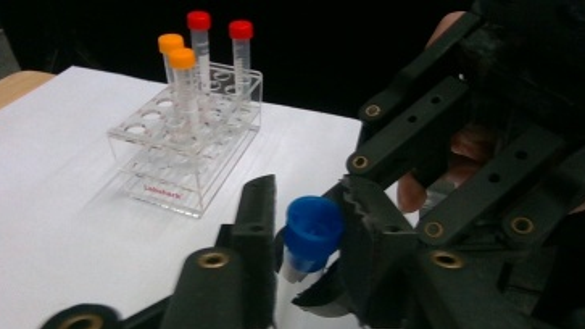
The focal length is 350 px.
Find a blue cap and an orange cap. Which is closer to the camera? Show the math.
Blue cap: pixel (315, 228), depth ≈ 9.9 cm
Orange cap: pixel (181, 57), depth ≈ 28.5 cm
Depths: 9.9 < 28.5
Answer: blue cap
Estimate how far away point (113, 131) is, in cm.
28.6
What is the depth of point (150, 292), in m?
0.261
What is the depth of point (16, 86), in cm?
50.4
